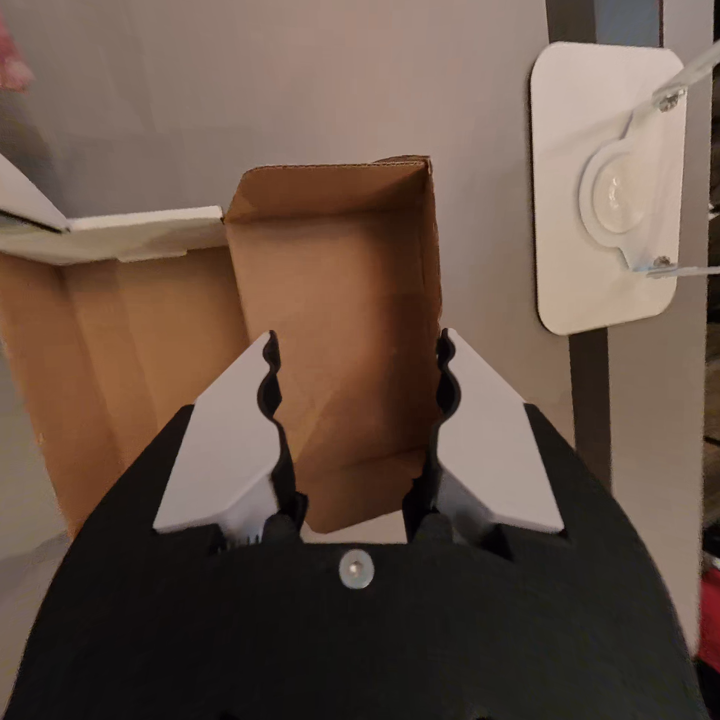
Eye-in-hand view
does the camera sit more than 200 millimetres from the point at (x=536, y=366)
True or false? true
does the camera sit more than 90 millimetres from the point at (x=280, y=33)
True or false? true
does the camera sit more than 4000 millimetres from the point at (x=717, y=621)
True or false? false
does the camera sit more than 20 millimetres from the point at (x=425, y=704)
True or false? true
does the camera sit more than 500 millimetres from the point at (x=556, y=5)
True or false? false
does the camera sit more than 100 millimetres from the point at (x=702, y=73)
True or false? true
